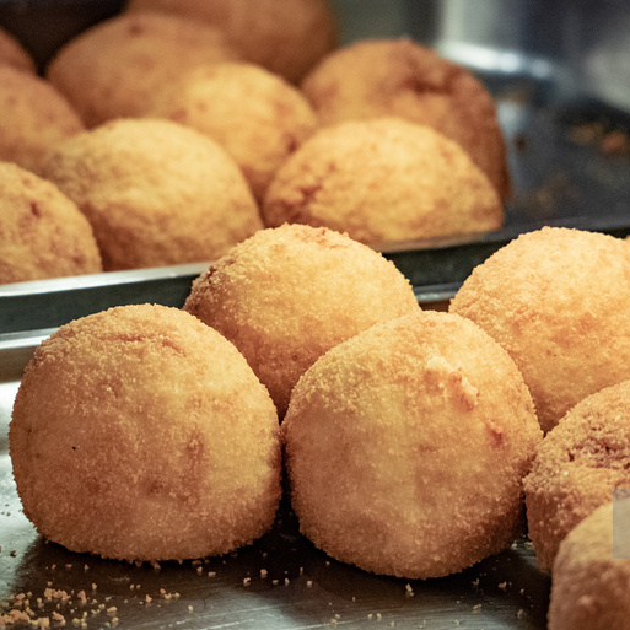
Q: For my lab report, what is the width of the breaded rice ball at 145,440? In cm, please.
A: 8.4 centimeters
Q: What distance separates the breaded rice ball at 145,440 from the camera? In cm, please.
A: 42.9 centimeters
